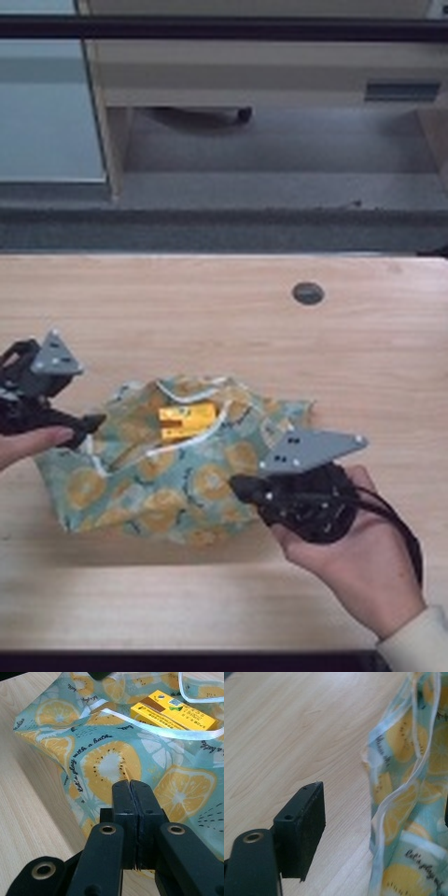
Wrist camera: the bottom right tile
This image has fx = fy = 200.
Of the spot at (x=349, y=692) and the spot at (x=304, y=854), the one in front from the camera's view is the spot at (x=304, y=854).
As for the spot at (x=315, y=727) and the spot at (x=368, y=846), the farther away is the spot at (x=315, y=727).
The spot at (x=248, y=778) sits eleven inches from the camera.
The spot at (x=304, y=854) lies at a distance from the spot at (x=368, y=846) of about five inches.
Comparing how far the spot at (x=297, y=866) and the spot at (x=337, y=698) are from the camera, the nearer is the spot at (x=297, y=866).
